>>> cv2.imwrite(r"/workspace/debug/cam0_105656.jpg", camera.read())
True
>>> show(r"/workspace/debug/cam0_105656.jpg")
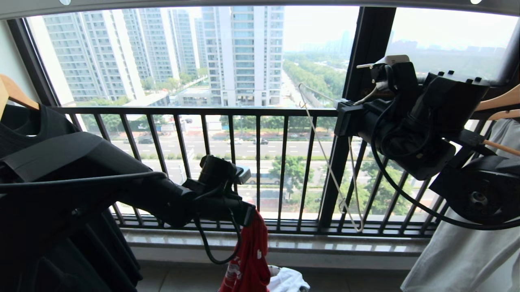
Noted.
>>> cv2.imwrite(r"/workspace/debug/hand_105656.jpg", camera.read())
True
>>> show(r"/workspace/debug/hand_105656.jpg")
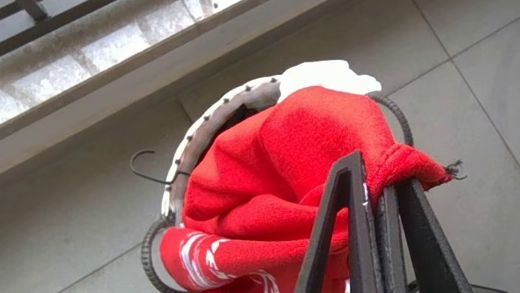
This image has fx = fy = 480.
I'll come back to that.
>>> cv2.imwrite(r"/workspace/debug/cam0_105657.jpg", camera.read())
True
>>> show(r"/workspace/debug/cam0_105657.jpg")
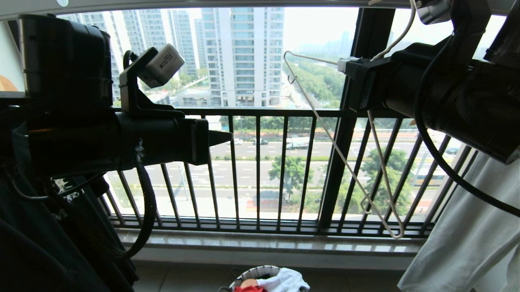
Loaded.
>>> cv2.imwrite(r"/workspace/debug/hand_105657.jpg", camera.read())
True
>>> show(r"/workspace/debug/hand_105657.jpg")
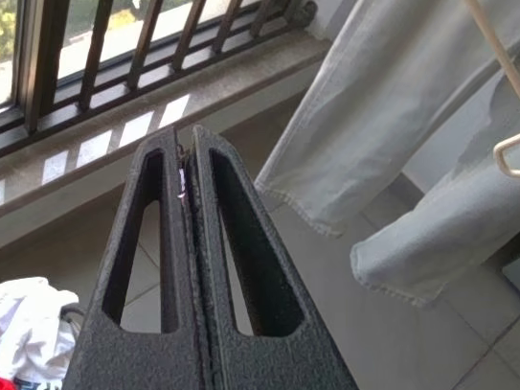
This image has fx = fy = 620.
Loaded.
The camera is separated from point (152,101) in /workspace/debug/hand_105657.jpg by 148.6 cm.
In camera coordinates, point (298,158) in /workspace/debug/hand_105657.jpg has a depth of 108.2 cm.
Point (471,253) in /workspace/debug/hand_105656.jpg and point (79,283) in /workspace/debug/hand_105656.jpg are 88.7 cm apart.
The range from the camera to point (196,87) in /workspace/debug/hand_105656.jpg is 116.8 cm.
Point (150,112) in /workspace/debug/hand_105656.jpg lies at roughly 115.6 cm from the camera.
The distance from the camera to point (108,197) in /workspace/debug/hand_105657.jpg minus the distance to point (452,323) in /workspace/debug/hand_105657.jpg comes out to -23.1 cm.
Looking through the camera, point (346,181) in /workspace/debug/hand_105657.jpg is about 105.9 cm away.
